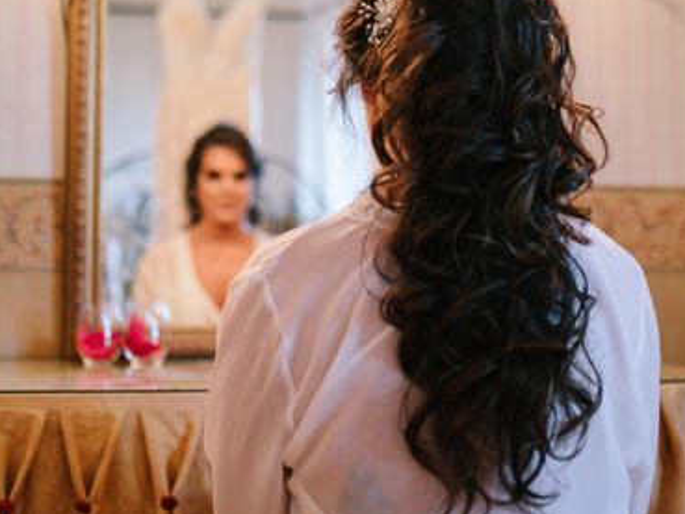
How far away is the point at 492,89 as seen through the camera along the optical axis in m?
1.14

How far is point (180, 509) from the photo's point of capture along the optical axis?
2.15 metres

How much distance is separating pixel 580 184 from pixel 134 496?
124 centimetres

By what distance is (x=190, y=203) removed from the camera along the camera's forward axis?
8.82 ft

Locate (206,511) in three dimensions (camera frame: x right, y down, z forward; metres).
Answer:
(-0.25, 0.47, 2.17)

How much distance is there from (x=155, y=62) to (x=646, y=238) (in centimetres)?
131

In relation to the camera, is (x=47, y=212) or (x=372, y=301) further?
(x=47, y=212)

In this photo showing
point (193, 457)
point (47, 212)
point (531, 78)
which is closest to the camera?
point (531, 78)

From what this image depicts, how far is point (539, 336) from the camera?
1.14 meters

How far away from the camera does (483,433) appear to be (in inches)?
45.4

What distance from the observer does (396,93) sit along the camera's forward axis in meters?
1.16

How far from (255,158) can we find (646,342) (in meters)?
1.55

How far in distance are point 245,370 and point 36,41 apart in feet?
5.47

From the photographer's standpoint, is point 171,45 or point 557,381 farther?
point 171,45

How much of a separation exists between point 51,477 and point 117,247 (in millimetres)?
668

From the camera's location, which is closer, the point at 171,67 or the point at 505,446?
the point at 505,446

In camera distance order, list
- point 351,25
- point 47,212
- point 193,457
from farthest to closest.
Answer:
point 47,212
point 193,457
point 351,25

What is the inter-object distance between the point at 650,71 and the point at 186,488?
5.29 feet

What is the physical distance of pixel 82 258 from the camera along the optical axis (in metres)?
2.64

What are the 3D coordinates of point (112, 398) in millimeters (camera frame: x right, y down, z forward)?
(-427, 260, 2173)

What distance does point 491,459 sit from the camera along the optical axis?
1.16 metres

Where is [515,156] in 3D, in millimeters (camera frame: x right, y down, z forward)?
(172, -100, 1150)

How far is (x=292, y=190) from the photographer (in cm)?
274
